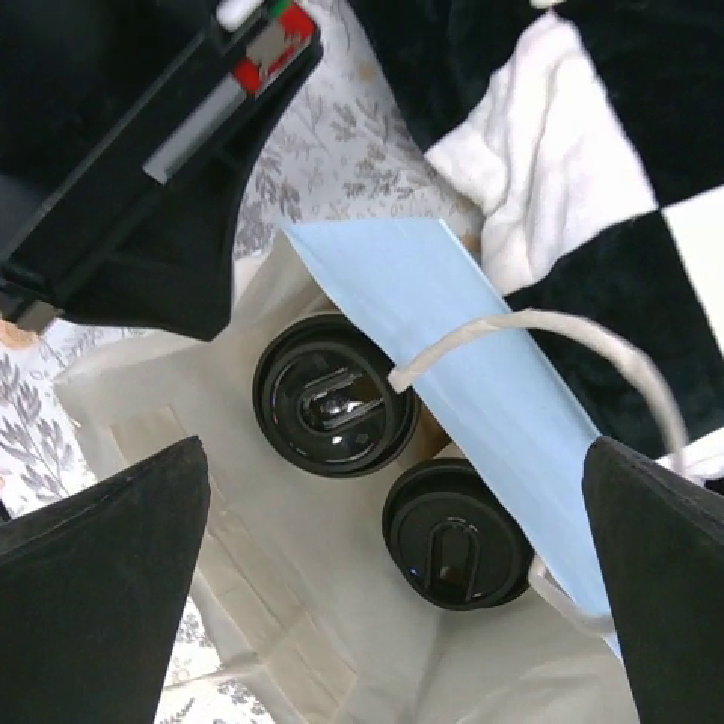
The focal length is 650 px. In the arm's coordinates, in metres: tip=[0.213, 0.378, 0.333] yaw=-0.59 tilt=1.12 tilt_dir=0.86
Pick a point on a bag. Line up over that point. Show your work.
Bag: at (346, 652)
Spot straight below the gripper: (311, 492)
Error right in the picture ≈ 0.014 m
Error up in the picture ≈ -0.075 m
Picture right, in the arm's axes = (cos(yaw), sin(yaw)) = (cos(-0.59), sin(-0.59)) = (0.831, -0.556)
Picture up, in the arm's axes = (-sin(yaw), cos(yaw)) = (0.556, 0.831)
Move = error right × picture right + error up × picture up = 0.014 × (0.831, -0.556) + (-0.075) × (0.556, 0.831) = (-0.030, -0.070) m
New position = tip + move = (0.213, 0.378) + (-0.030, -0.070) = (0.183, 0.308) m
Length of the move = √((-0.030)² + (-0.070)²) = 0.076 m
Lined up before the move (within 0.02 m)? 0.076 ≥ 0.02, so no
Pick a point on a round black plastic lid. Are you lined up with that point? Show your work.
Round black plastic lid: at (460, 549)
Spot straight below the gripper: (311, 492)
Error right in the picture ≈ 0.075 m
Error up in the picture ≈ -0.030 m
Picture right, in the arm's axes = (cos(yaw), sin(yaw)) = (cos(-0.59), sin(-0.59)) = (0.831, -0.556)
Picture up, in the arm's axes = (-sin(yaw), cos(yaw)) = (0.556, 0.831)
Move = error right × picture right + error up × picture up = 0.075 × (0.831, -0.556) + (-0.030) × (0.556, 0.831) = (0.046, -0.067) m
New position = tip + move = (0.213, 0.378) + (0.046, -0.067) = (0.259, 0.311) m
Length of the move = √(0.046² + (-0.067)²) = 0.081 m
Lined up (within 0.02 m)? 0.081 ≥ 0.02, so no
